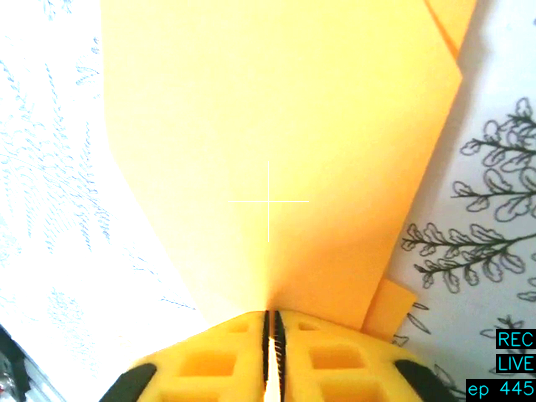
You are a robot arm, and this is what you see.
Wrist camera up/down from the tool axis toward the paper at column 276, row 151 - up
